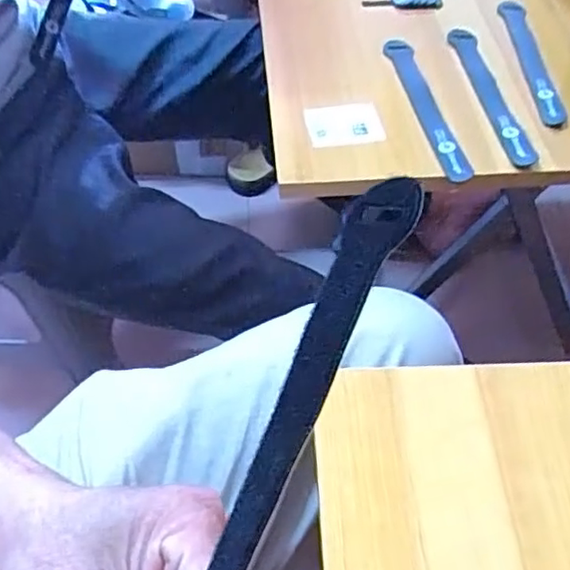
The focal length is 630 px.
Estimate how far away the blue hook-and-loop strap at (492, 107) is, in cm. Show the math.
Opposite edges: (454, 28), (529, 169)
Physical size ~ 13.7 cm
Size in pixels = sqrt((529 - 454)**2 + (169 - 28)**2) = 160 px
Distance from the camera = focal length * physical size / size in pixels = 630 * 13.7 / 160 = 53.9 cm
